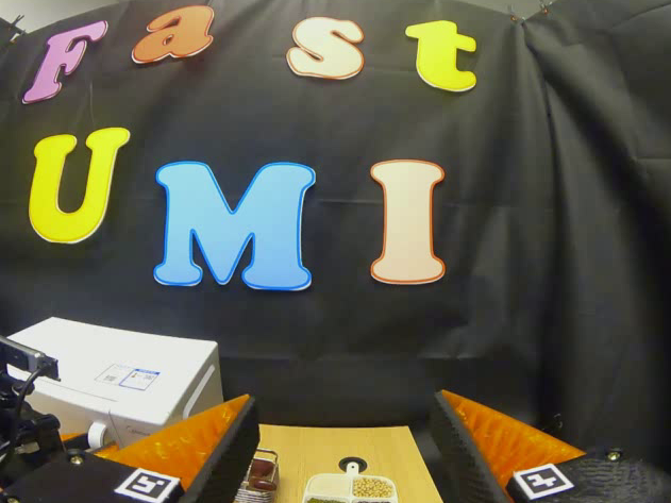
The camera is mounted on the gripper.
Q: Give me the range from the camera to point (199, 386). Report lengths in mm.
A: 487 millimeters
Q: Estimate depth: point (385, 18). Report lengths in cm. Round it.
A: 68 centimeters
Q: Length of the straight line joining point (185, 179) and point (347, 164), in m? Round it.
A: 0.35 meters
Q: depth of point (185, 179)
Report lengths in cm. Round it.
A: 66 centimeters
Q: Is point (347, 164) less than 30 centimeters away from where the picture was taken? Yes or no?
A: No
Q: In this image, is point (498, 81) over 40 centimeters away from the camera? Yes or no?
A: Yes
